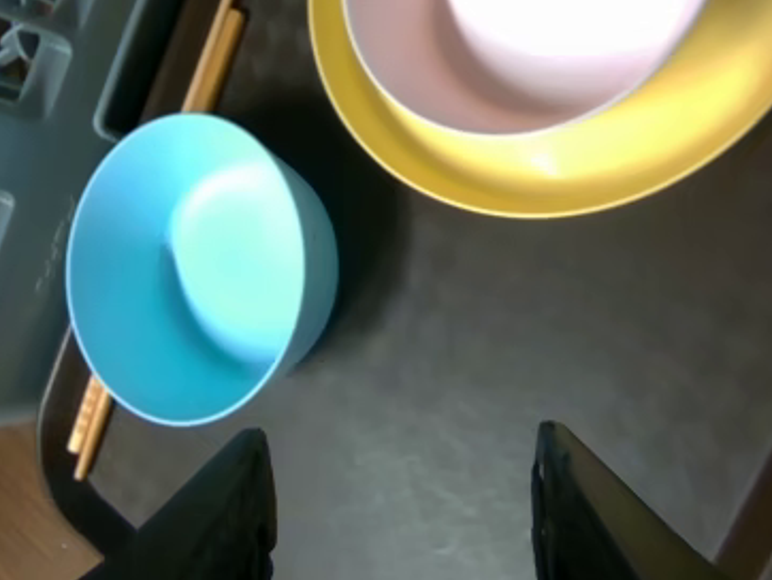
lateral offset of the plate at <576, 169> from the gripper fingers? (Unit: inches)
Roughly 2.6 in to the right.
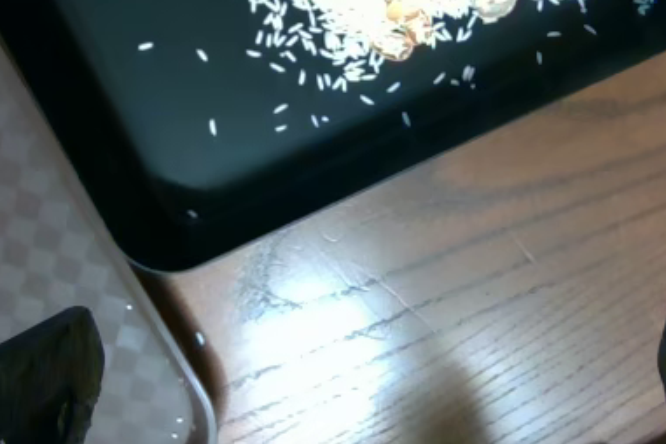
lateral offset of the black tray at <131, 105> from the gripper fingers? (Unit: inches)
Roughly 4.3 in to the left.
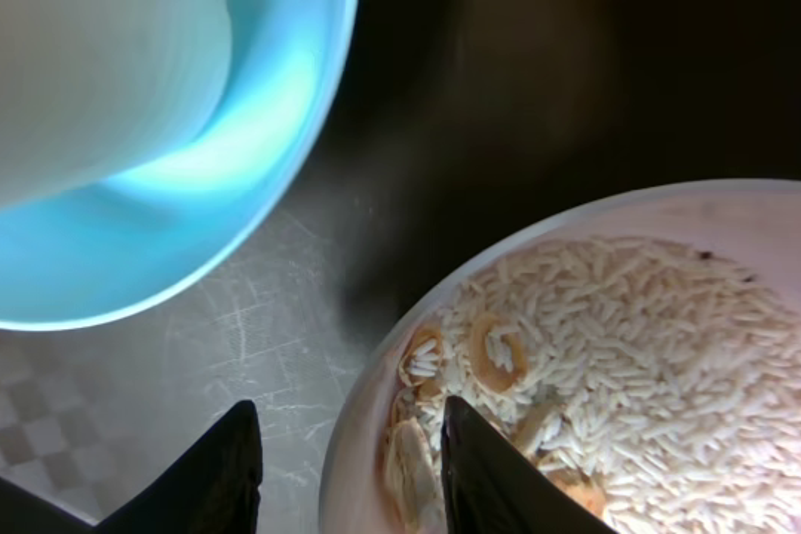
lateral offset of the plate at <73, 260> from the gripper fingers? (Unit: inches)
Roughly 2.3 in to the left.
